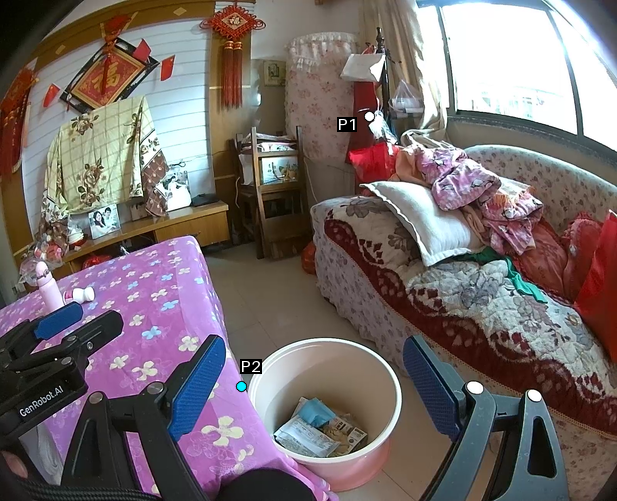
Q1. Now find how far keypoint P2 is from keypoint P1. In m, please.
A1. 1.477 m.

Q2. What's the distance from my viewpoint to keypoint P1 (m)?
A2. 1.174 m.

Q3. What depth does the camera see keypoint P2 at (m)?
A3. 0.297 m.

